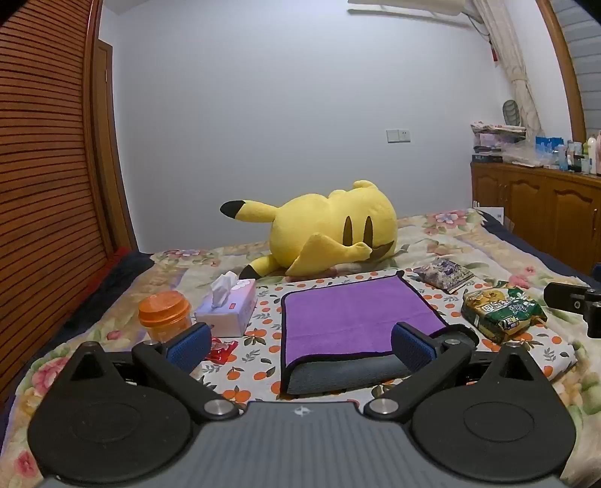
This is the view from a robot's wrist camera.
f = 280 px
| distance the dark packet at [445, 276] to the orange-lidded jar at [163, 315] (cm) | 57 |
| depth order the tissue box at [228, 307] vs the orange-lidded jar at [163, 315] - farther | tissue box |
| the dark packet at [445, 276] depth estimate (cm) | 58 |
